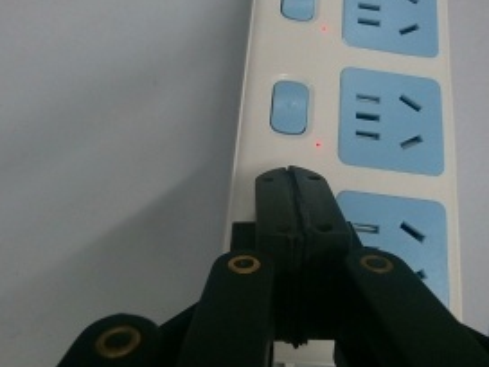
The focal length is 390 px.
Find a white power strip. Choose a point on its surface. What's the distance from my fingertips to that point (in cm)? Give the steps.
Where the fingertips would meet: at (285, 202), depth ~ 11.4 cm
White power strip: at (346, 117), depth ~ 12.3 cm
Forward = object depth - fingertip depth = 12.3 - 11.4 = 0.9 cm
Right of the fingertips ~ 2.0 cm
Down from the fingertips ~ -2.6 cm
Total distance = sqrt(forward**2 + right**2 + down**2) = sqrt(0.9**2 + 2.0**2 + (-2.6)**2) = 3.4 cm
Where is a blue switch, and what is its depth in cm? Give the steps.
Location: (290, 90)
Edges: (271, 106), (305, 109)
Size in the image = sqrt((305 - 271)**2 + (109 - 106)**2) = 34 px
True size ~ 1.1 cm
Depth = focal length * true size / size in the image = 390 * 1.1 / 34 = 12.6 cm
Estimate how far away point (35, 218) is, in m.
0.135
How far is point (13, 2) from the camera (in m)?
0.157
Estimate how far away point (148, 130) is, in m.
0.147
